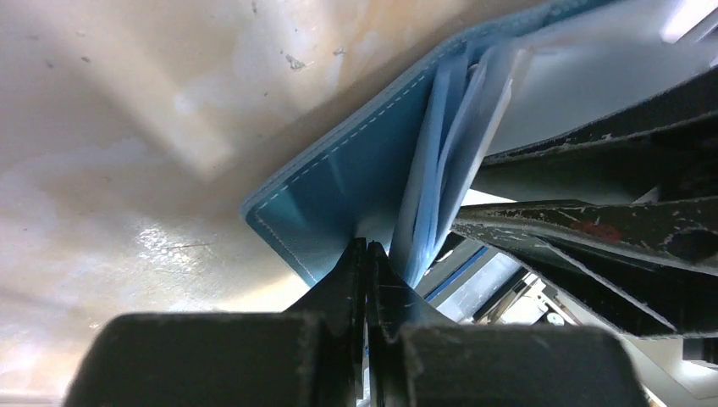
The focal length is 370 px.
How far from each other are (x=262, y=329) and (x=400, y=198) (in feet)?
0.329

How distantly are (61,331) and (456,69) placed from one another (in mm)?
120

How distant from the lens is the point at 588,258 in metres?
0.122

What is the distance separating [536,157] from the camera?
0.407 feet

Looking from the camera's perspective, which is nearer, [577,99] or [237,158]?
[237,158]

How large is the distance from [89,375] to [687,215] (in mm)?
115

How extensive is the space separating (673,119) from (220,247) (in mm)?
129

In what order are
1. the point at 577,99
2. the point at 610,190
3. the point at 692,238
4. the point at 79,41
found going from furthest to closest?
the point at 577,99
the point at 610,190
the point at 692,238
the point at 79,41

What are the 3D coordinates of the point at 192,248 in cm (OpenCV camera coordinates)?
(-4.5, 1.2, 9.5)

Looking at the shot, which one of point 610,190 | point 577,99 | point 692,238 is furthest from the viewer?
point 577,99

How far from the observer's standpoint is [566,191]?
13.0cm

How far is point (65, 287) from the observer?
7.8 centimetres

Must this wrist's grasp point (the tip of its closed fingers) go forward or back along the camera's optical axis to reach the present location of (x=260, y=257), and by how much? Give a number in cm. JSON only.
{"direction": "back", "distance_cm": 3.1}

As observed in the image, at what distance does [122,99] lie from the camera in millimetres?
60

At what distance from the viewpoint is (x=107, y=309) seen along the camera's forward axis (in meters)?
0.090

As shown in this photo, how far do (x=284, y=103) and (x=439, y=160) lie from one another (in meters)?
0.051

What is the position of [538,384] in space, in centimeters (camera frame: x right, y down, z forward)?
(1.4, 1.5, 3.0)

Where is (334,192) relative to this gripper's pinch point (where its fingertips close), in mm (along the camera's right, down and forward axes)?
(-9, -22, -39)

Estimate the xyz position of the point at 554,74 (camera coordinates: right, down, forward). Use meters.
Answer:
(0.074, -0.050, 0.141)

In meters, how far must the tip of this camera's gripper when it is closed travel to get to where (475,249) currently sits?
0.196

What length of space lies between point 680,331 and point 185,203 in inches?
5.70

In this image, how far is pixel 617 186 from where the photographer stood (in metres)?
0.118

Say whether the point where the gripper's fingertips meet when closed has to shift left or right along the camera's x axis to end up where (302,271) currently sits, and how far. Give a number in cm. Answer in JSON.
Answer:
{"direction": "left", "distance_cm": 2.2}

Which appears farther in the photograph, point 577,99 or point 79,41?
point 577,99

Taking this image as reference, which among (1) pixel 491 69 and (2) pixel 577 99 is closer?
(1) pixel 491 69

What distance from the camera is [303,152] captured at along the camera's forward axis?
9.7cm

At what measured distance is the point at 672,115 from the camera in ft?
0.323
